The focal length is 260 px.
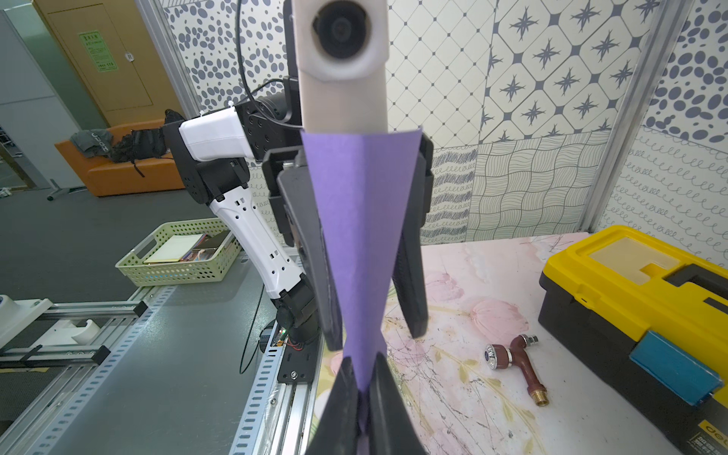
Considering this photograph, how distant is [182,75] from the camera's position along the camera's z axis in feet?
1.933

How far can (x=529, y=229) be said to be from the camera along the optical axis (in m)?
0.782

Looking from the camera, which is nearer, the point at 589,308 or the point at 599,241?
the point at 589,308

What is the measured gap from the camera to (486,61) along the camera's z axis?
55.5 centimetres

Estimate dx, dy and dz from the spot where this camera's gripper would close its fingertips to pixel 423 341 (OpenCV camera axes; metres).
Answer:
(0.130, 0.178, 0.431)

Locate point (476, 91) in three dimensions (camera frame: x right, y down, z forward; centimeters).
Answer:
(26.7, -28.0, 58.6)

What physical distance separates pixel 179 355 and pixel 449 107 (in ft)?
2.654

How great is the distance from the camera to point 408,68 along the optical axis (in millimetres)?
566

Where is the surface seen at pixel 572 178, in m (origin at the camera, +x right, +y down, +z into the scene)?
(0.576, -0.110, 0.691)

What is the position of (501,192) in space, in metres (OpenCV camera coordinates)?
(0.396, -0.078, 0.717)

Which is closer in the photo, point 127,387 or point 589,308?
point 589,308

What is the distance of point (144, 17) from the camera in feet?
1.746

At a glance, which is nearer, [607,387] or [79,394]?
[607,387]

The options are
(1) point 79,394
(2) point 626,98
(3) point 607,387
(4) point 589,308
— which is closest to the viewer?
(4) point 589,308

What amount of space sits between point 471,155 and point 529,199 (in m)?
0.228

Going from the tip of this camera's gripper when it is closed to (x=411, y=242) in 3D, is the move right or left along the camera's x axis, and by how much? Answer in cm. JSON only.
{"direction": "right", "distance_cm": 2.1}

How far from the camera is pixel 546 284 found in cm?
45.7

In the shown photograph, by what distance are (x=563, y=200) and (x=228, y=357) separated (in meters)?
0.943

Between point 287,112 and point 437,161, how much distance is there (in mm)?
510

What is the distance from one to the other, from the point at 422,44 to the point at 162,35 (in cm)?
56.0

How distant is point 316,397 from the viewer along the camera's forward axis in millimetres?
465

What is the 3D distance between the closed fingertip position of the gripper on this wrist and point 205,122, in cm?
37.0

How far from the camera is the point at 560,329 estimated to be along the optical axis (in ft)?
1.551

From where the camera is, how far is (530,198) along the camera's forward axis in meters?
0.725

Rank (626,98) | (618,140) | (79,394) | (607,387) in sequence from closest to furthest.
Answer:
(607,387) < (79,394) < (626,98) < (618,140)

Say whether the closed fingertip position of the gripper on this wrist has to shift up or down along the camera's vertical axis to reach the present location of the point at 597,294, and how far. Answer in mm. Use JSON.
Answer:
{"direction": "down", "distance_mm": 52}

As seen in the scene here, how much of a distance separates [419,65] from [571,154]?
1.491 feet
